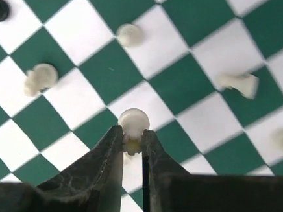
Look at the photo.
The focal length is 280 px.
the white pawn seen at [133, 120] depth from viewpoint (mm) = 157
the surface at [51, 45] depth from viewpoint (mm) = 201
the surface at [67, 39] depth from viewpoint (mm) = 198
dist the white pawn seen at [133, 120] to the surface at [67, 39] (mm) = 84
